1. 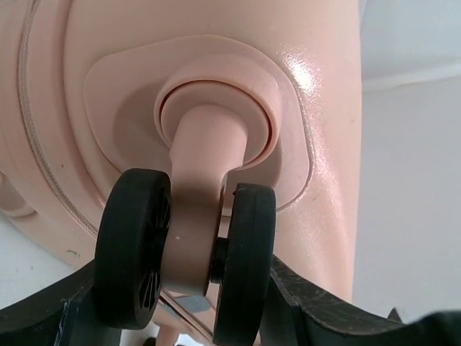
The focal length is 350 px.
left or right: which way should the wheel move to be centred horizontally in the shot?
right
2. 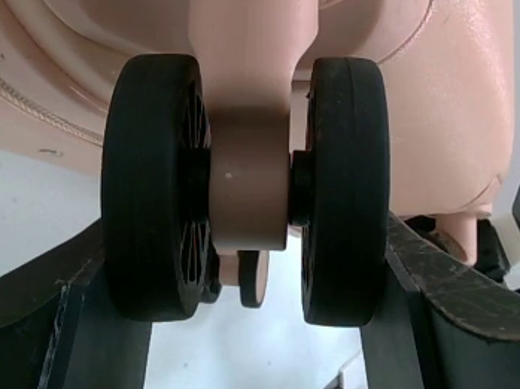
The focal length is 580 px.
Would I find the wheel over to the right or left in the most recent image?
left
